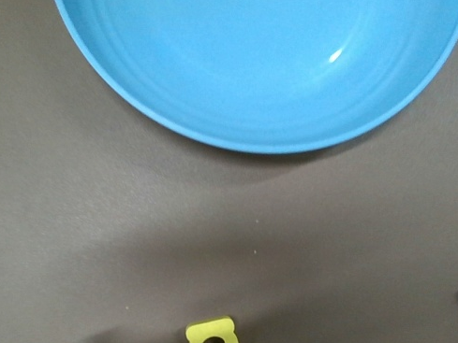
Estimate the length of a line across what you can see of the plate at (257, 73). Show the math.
True size ≈ 15.3 cm
Edge pixels: (98, 73), (435, 73)
Size in pixels = 435 - 98 = 337 px
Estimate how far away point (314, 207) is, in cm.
19.0
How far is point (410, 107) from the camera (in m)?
0.196
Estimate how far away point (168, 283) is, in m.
0.184
